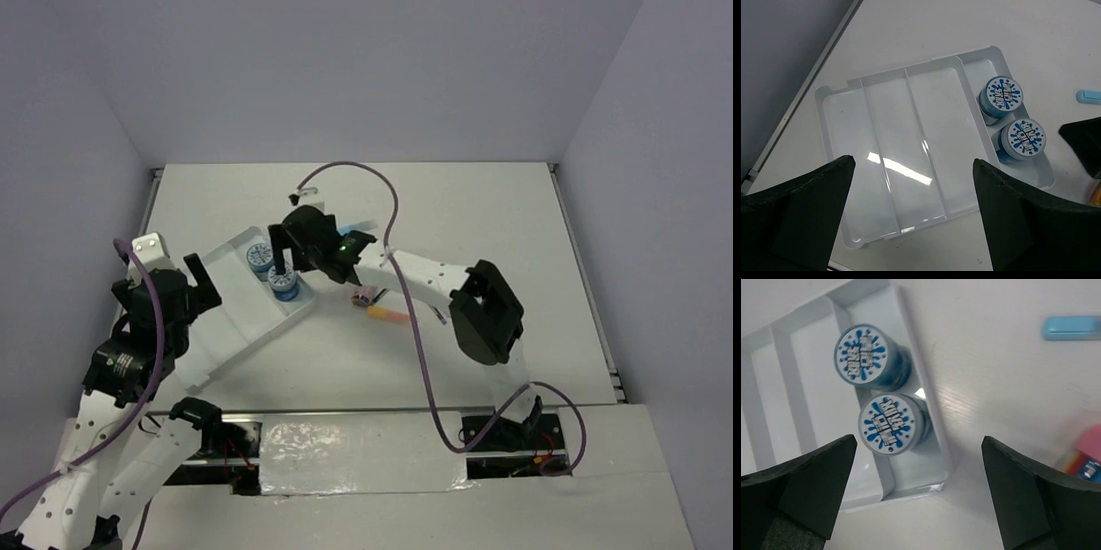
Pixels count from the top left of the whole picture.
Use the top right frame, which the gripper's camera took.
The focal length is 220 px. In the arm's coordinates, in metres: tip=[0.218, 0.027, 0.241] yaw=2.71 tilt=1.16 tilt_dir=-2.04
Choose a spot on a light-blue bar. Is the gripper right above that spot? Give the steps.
Light-blue bar: pixel (1089, 96)
Spot straight below the gripper: (904, 185)
Error right in the picture ≈ 0.356 m
Error up in the picture ≈ 0.174 m
Picture right, in the arm's axes = (cos(yaw), sin(yaw)) = (cos(2.71), sin(2.71)) = (-0.908, 0.418)
Picture up, in the arm's axes = (-sin(yaw), cos(yaw)) = (-0.418, -0.908)
Move = error right × picture right + error up × picture up = 0.356 × (-0.908, 0.418) + 0.174 × (-0.418, -0.908) = (-0.396, -0.009) m
Target = tip + move = (0.218, 0.027) + (-0.396, -0.009) = (-0.178, 0.018) m
Length of the move = √((-0.396)² + (-0.009)²) = 0.396 m
Lined up (within 0.02 m)? 0.396 ≥ 0.02, so no
